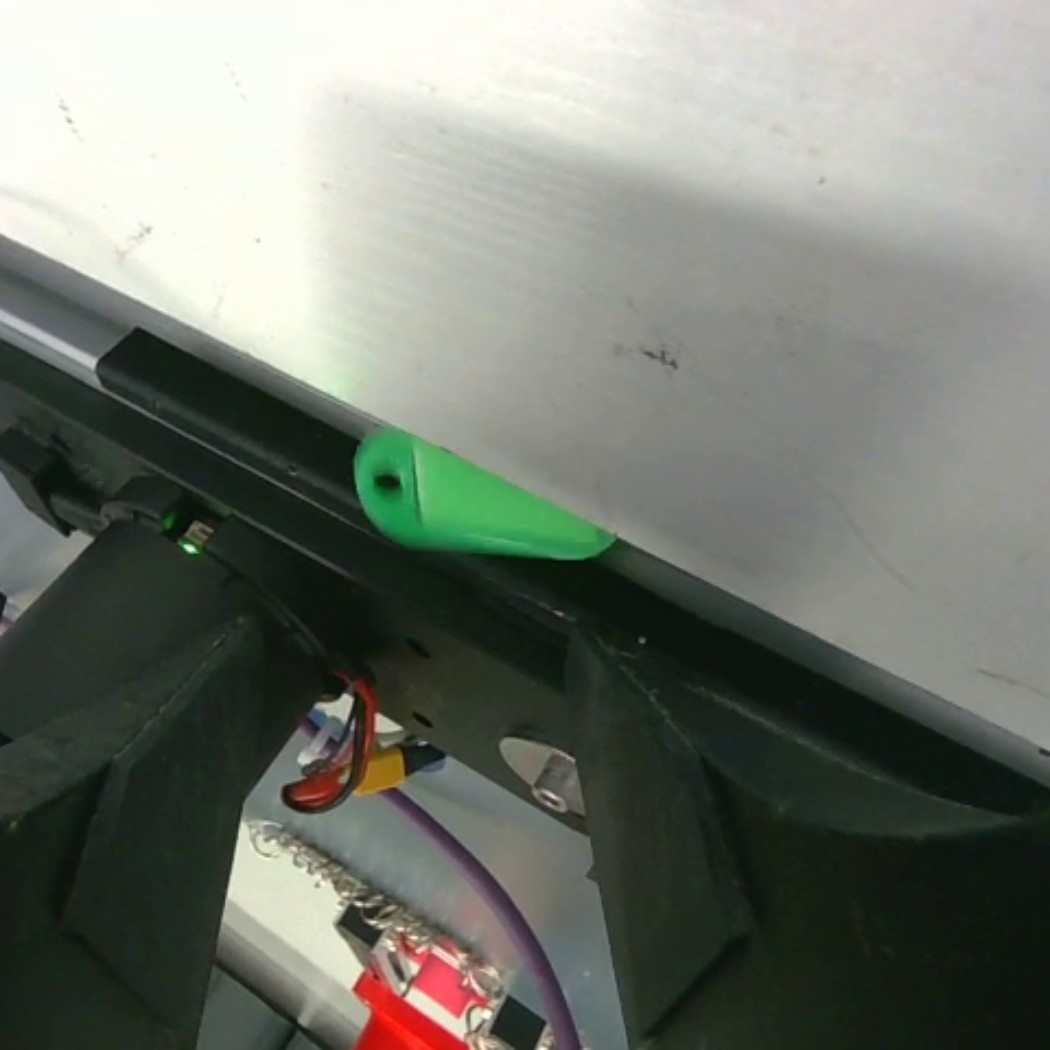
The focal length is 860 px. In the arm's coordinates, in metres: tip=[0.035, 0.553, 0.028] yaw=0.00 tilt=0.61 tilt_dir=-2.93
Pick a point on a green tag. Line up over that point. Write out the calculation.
Green tag: pixel (427, 497)
Spot straight below the gripper: (465, 562)
Offset right in the image ≈ -0.006 m
Offset up in the image ≈ 0.020 m
Image right, in the arm's axes = (cos(yaw), sin(yaw)) = (cos(0.00), sin(0.00)) = (1.000, 0.000)
Image up, in the arm's axes = (-sin(yaw), cos(yaw)) = (0.000, 1.000)
Move = offset right * image right + offset up * image up = -0.006 * (1.000, 0.000) + 0.020 * (0.000, 1.000) = (-0.006, 0.020) m
New position = tip + move = (0.035, 0.553) + (-0.006, 0.020) = (0.029, 0.573) m
Distance to move = sqrt((-0.006)^2 + 0.020^2) = 0.021 m
Lined up before the move (within 0.02 m)? 0.021 >= 0.02, so no
